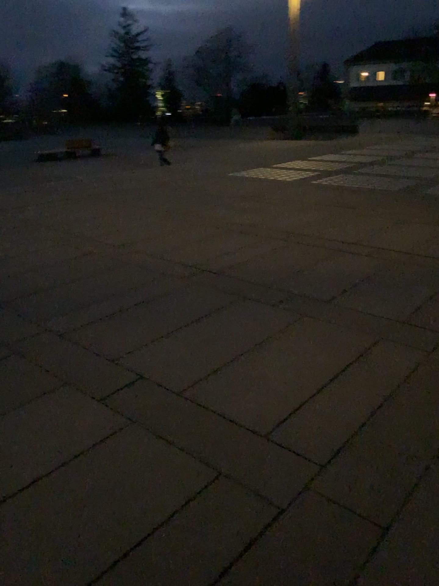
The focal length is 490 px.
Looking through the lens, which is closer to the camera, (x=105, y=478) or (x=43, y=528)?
(x=43, y=528)

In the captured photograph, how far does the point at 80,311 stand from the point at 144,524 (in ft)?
9.10

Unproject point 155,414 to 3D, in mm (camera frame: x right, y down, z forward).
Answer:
(-410, 831, 3170)

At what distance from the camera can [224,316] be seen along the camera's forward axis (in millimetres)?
4594

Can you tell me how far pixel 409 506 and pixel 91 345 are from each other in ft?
8.84

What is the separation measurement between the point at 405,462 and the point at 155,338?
223 cm

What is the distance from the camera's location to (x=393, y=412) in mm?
3131

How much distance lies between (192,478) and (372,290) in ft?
10.2

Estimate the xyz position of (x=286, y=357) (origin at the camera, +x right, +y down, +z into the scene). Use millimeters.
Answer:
(532, 557, 3848)

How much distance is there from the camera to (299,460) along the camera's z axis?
273 centimetres

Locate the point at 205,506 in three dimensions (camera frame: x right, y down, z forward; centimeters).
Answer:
(-6, 109, 243)

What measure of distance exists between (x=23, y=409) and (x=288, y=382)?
182cm

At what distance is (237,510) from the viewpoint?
2396 millimetres

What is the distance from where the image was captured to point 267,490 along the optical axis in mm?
2523

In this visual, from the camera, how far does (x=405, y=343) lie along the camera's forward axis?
400cm

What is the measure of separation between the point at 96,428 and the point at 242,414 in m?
0.93

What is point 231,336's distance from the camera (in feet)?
13.8

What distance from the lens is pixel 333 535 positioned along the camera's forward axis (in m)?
2.25

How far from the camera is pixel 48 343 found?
4152mm
